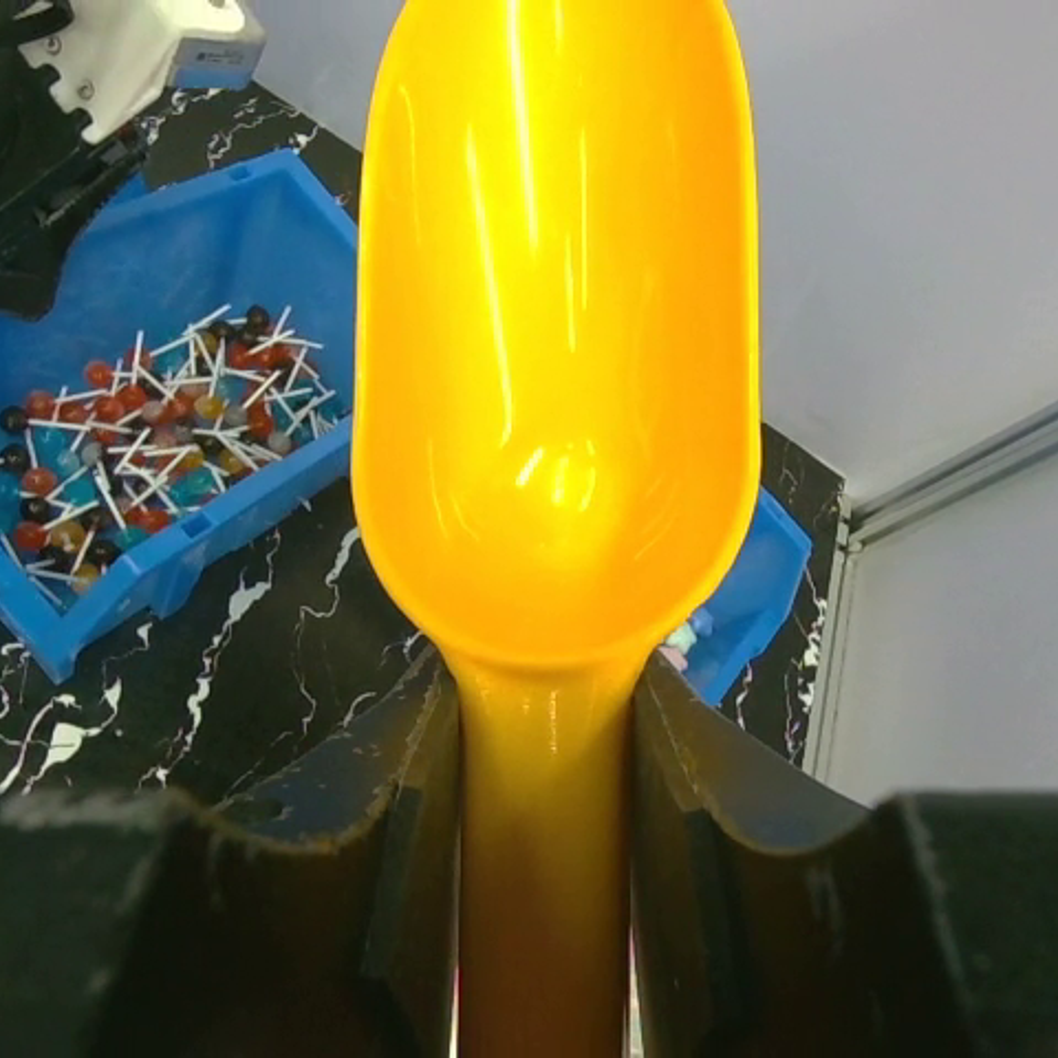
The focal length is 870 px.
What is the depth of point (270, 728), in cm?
44.6
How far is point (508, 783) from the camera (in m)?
0.112
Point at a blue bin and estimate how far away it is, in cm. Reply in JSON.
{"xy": [250, 232], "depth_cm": 50.0}
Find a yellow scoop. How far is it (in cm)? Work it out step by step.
Pixel: (554, 452)
Edge pixels: (362, 529), (743, 529)
Apparent span = 743 - 362 = 381 px
True span ~ 5.1 cm
Distance from the camera = focal length * true span / apparent span = 870 * 5.1 / 381 = 11.6 cm
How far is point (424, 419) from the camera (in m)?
0.123
